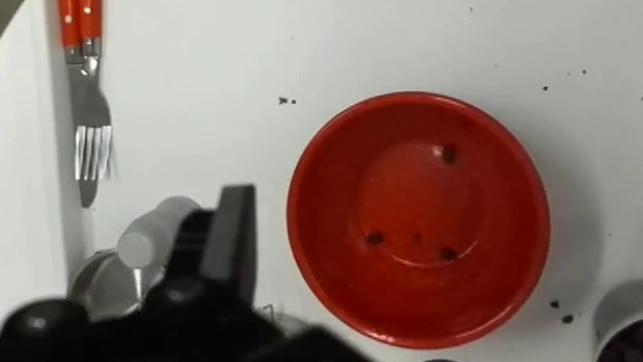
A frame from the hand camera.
The real-world width of the bowl near (418, 219) is close to 17 cm.
